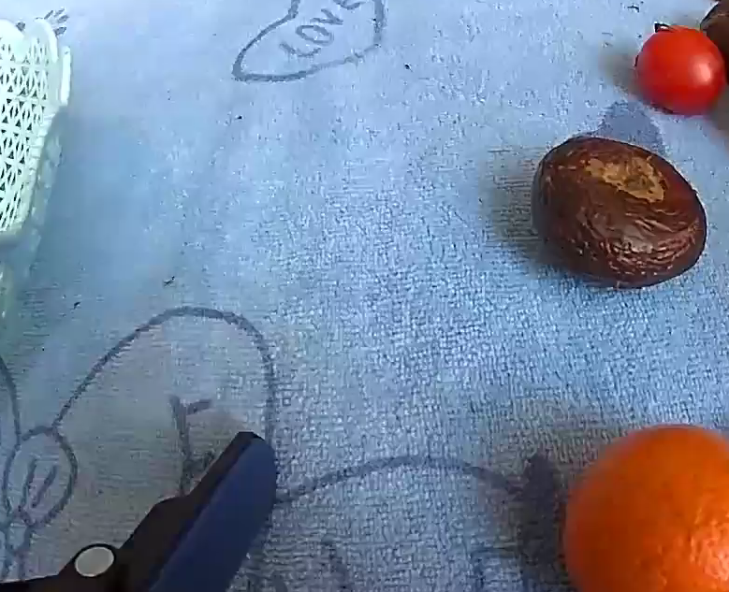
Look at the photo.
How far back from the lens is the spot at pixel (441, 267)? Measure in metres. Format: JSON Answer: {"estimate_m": 0.136}
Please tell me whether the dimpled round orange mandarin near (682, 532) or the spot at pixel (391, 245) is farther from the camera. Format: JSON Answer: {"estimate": "spot at pixel (391, 245)"}
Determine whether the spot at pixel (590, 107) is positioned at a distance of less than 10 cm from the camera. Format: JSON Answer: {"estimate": false}
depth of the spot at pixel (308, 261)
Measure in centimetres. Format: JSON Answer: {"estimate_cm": 14.5}
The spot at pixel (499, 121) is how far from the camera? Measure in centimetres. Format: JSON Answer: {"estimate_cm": 16.0}
